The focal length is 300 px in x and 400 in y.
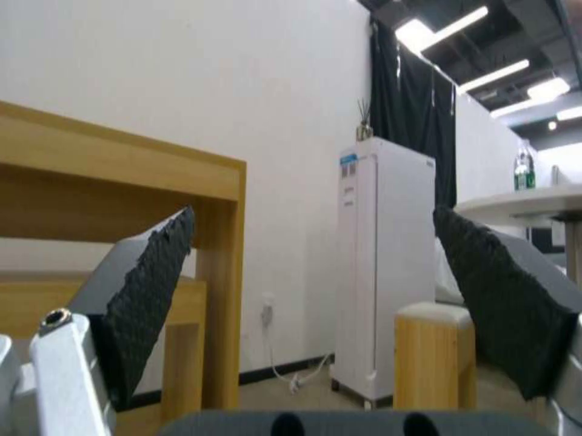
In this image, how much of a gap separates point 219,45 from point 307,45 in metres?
0.665

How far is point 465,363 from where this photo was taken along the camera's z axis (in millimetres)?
1149

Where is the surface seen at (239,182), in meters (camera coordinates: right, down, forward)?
(-0.169, -0.082, 0.916)

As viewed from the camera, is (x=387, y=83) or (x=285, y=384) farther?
(x=387, y=83)

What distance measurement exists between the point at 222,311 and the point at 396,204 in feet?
3.313

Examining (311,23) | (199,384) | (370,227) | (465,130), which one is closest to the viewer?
(199,384)

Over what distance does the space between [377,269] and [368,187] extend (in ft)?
1.030

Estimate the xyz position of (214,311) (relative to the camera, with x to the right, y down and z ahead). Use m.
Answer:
(-0.274, 0.243, 1.013)

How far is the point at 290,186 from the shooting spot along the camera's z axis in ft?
6.315

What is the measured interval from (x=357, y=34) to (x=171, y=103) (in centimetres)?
159.5

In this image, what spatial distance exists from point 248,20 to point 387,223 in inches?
47.83

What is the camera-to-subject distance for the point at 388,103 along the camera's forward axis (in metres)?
2.554

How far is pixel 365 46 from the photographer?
244.3 cm

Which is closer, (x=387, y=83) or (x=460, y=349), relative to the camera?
(x=460, y=349)

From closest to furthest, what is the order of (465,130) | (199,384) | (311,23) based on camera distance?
(199,384) < (311,23) < (465,130)

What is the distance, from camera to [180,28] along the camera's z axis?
60.19 inches

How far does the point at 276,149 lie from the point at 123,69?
0.874 metres

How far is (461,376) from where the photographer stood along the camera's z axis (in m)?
1.075

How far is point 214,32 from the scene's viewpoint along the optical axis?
164.4 centimetres

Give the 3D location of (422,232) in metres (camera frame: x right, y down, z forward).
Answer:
(0.713, 0.060, 1.634)

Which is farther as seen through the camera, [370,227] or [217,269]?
[370,227]

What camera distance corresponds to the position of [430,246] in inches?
65.89

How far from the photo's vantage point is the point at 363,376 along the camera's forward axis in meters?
1.460
